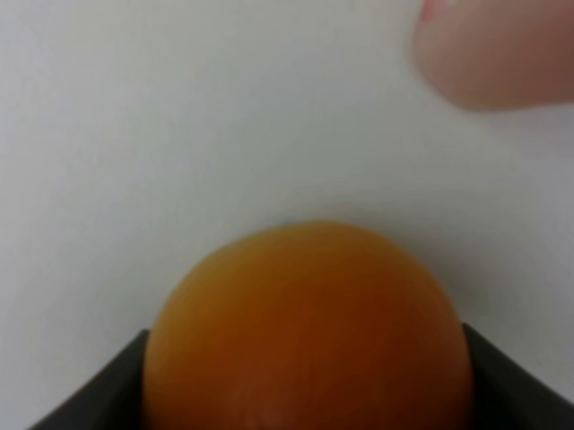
(1) How far is point (186, 43) from me, looking through this camera? Tell me briefly.
Solution: Point (186, 43) sits about 12.2 centimetres away.
(2) Estimate depth: point (352, 139). Tell me briefly.
Solution: That's 12.9 centimetres.
(3) Please compute the straight-line distance between point (352, 139) and point (389, 133). Tell me briefly.
Solution: Just about 0.9 centimetres.
(4) Say which is nearer to the lens: point (153, 282) or point (118, 395). Tell me briefly.
Solution: It looks like point (118, 395) is nearer.
(5) What's the camera's distance to point (44, 184)? Tell me briefly.
Solution: About 12.5 centimetres from the camera.
(6) From the camera, how far is point (389, 133)? Tell me briefly.
Solution: About 12.9 centimetres.
